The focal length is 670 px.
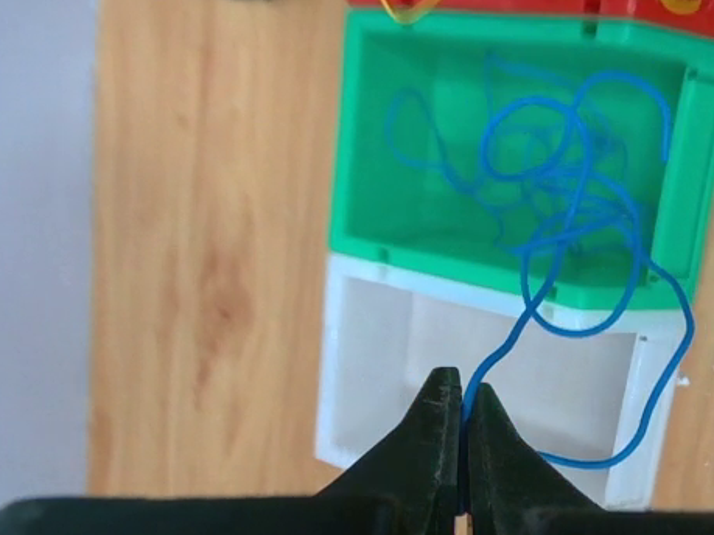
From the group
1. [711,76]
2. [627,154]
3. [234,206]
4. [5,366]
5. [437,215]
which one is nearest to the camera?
[711,76]

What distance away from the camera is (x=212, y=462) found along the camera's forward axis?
559 mm

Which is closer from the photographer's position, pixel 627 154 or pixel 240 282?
pixel 627 154

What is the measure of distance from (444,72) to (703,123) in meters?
0.158

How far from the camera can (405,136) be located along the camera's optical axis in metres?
0.381

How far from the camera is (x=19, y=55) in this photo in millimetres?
523

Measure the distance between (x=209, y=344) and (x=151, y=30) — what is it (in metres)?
0.235

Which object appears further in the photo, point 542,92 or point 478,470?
point 542,92

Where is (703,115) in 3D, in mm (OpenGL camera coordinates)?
(154, 68, -281)

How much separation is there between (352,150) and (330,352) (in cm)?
10.9

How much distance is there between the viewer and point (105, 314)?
606 millimetres

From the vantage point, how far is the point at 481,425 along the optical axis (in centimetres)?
10.6

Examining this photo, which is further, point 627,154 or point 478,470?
point 627,154

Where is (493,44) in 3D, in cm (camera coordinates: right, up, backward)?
(6.4, 10.3, -30.8)

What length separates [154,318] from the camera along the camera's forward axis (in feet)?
1.874

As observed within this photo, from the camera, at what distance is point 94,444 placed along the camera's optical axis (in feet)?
2.116

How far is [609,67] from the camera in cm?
32.3

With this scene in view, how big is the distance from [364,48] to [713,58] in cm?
16.2

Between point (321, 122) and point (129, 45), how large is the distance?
7.26 inches

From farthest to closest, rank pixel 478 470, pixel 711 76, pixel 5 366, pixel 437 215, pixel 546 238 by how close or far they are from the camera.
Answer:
pixel 5 366, pixel 437 215, pixel 546 238, pixel 711 76, pixel 478 470

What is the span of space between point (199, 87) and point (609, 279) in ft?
1.093

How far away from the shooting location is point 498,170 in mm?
381

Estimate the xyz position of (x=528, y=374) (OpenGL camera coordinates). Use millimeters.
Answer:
(102, -63, -388)
